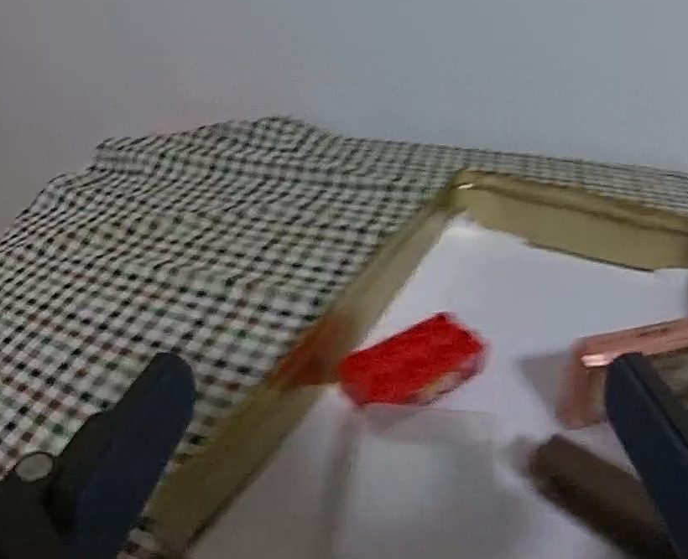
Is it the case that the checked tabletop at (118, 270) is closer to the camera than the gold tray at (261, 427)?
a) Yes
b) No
b
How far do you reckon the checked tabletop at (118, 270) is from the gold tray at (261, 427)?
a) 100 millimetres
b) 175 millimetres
b
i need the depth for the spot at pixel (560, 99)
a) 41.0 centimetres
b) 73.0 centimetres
a
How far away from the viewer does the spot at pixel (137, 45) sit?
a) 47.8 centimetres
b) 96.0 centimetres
a
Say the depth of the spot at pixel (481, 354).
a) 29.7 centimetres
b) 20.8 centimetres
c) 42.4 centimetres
b
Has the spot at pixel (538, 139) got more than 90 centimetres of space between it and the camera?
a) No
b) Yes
a
